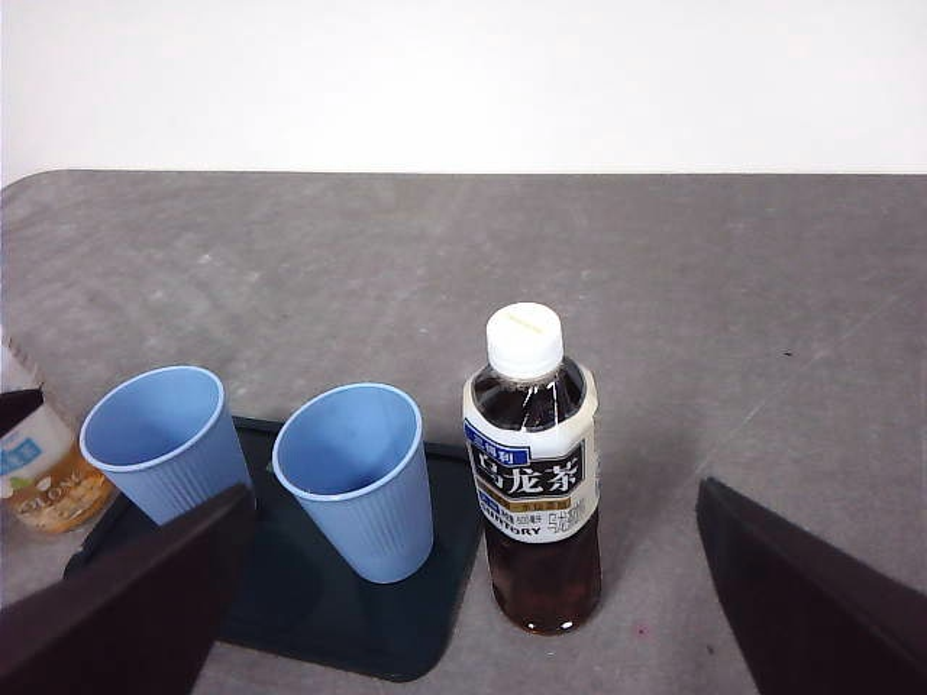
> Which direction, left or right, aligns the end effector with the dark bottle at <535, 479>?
right
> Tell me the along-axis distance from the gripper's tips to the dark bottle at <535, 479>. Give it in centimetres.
13.6
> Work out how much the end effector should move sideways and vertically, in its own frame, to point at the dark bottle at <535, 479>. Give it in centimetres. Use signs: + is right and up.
2.5, -8.4
